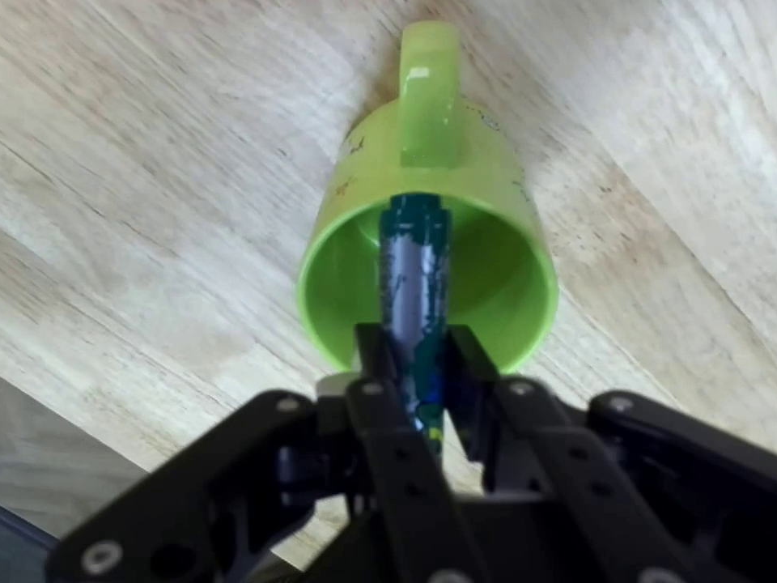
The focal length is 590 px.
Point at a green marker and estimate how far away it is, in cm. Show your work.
Location: (415, 219)
Edge pixels: (382, 322), (445, 324)
Span in pixels = sqrt((445 - 382)**2 + (324 - 322)**2) = 63 px
True span ~ 1.7 cm
Distance from the camera = focal length * true span / span in pixels = 590 * 1.7 / 63 = 15.9 cm
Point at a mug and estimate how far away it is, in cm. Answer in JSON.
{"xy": [426, 146], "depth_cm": 18.1}
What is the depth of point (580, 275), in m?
0.288
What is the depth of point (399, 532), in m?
0.078
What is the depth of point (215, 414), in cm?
39.9
